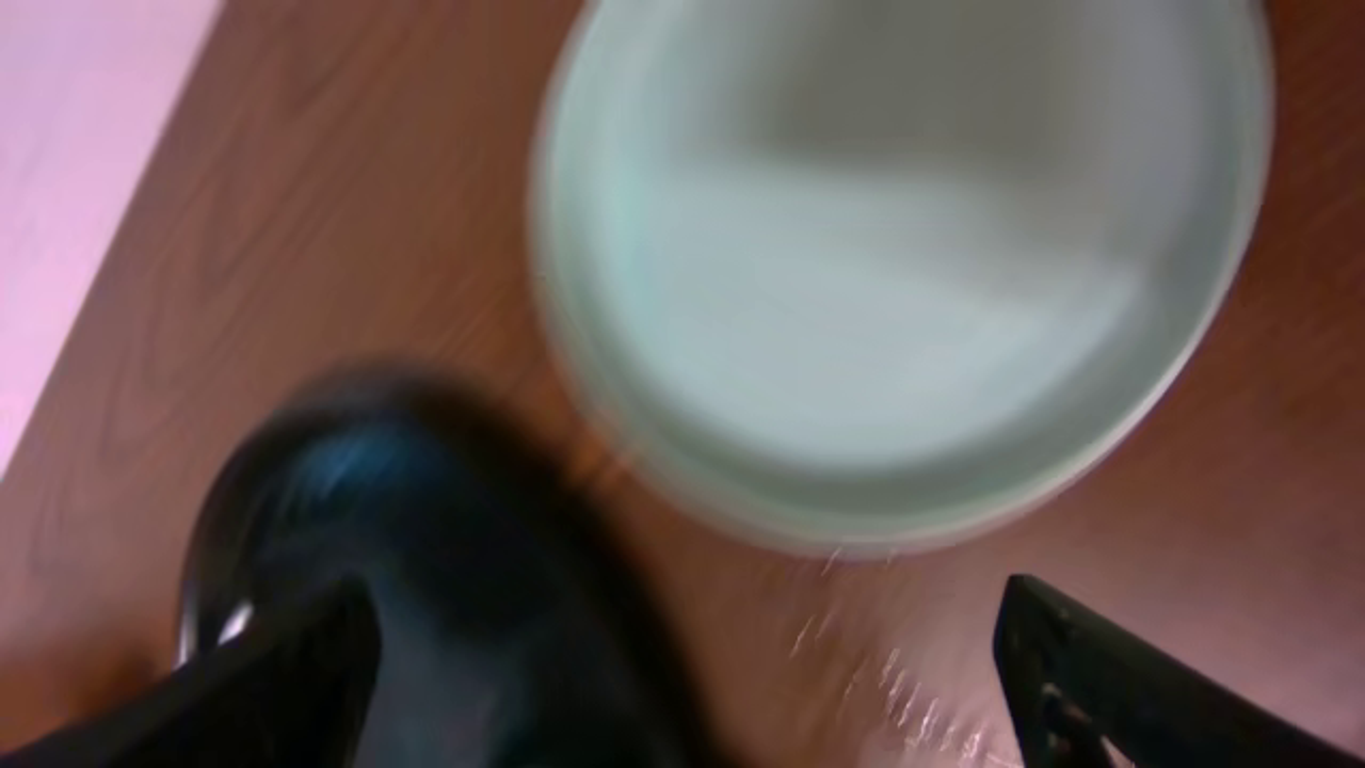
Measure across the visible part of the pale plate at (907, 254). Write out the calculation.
Actual size ~ 21.3 cm
Opposite edges: (534, 279), (1231, 279)
Size in the image = 1231 - 534 = 697 px
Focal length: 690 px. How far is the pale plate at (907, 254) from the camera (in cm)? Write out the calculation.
Distance from the camera = focal length * actual size / size in the image = 690 * 21.3 / 697 = 21.1 cm
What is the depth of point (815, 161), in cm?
20.3
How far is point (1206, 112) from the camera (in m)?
0.155
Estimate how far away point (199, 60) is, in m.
0.389
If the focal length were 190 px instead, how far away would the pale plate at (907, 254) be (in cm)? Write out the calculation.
Distance from the camera = focal length * actual size / size in the image = 190 * 21.3 / 697 = 5.8 cm
